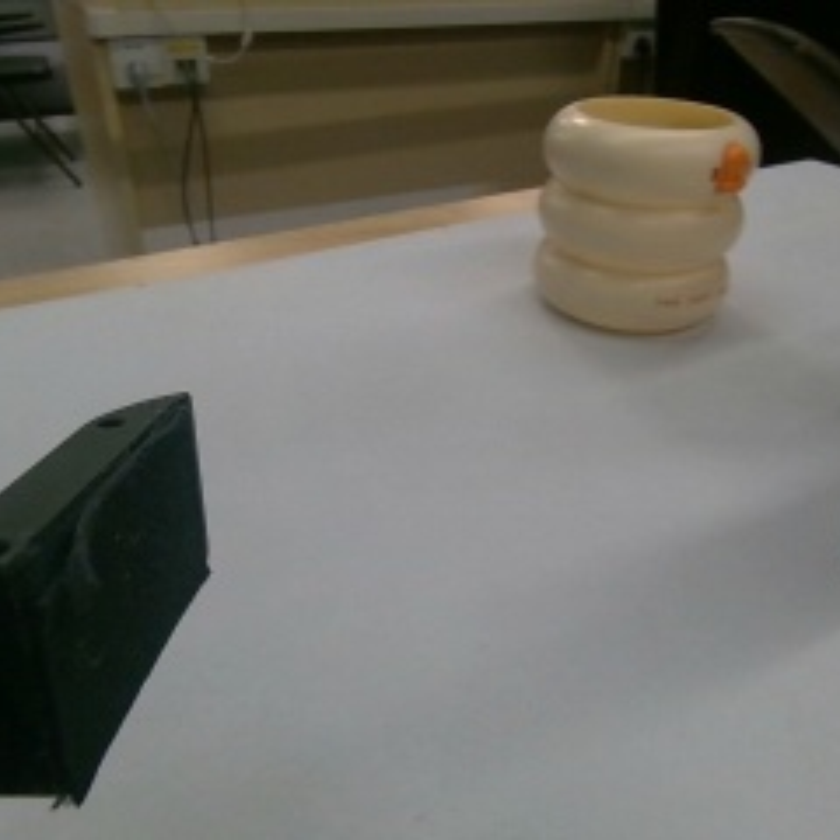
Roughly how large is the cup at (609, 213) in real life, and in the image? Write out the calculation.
Actual size ≈ 9.6 cm
Opposite edges: (539, 209), (738, 221)
Size in the image = √((738 - 539)² + (221 - 209)²) = 199 px
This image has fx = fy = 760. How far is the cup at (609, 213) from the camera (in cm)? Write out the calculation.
Distance = focal length · actual size / size in the image = 760 · 9.6 / 199 = 36.7 cm
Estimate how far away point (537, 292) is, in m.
0.434
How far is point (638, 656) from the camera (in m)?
0.219
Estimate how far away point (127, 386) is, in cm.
33.8
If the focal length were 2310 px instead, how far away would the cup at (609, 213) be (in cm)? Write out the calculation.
Distance = focal length · actual size / size in the image = 2310 · 9.6 / 199 = 111.4 cm
